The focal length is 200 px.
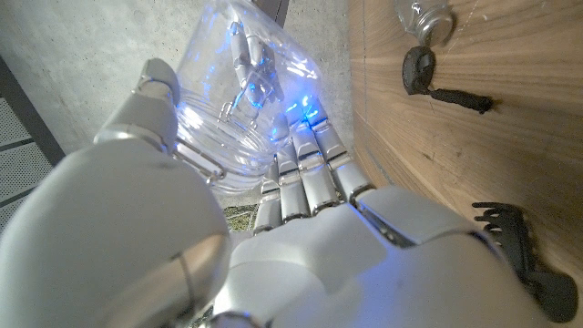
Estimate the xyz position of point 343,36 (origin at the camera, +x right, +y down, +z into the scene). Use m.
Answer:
(0.219, -0.466, 0.785)

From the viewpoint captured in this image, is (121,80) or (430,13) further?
(121,80)

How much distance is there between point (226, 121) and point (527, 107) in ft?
0.758

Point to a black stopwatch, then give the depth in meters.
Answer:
[419, 70], 0.285 meters

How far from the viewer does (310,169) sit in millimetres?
111

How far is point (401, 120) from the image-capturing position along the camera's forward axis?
0.392 metres

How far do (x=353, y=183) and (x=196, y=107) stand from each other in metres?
0.088

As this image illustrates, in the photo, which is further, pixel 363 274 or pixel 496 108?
pixel 496 108

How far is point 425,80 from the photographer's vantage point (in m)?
0.285

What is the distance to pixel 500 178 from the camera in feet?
0.633

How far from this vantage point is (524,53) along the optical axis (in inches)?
6.32

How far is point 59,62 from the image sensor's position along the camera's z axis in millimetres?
805

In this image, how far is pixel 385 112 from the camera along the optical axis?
0.468 metres

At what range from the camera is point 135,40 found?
2.478 feet

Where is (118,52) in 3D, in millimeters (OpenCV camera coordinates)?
(-639, -407, 775)

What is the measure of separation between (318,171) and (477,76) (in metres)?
0.219

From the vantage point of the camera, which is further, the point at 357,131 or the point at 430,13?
the point at 357,131

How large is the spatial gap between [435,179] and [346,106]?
2.107 feet

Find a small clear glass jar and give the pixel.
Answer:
(424,16)
